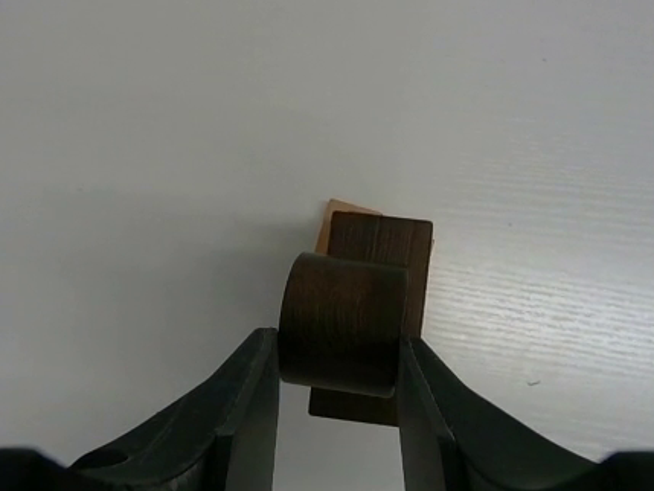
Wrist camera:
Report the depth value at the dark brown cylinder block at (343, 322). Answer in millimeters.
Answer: 145
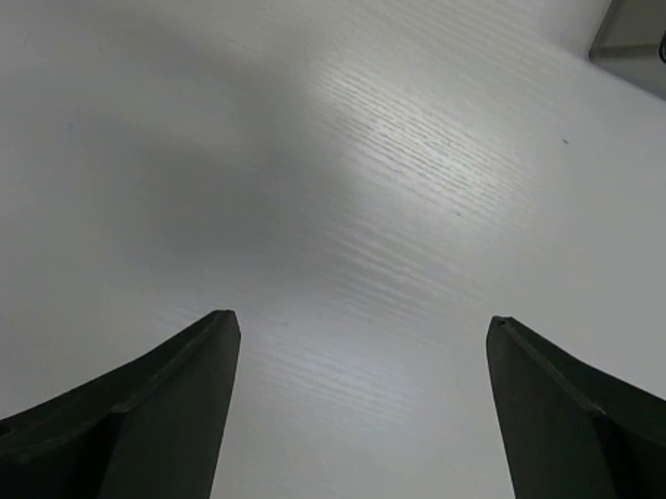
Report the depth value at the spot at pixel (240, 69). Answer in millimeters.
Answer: 255
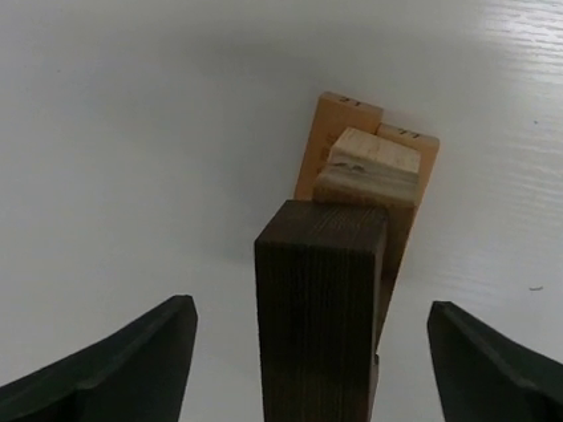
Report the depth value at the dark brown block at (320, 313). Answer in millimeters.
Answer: 127
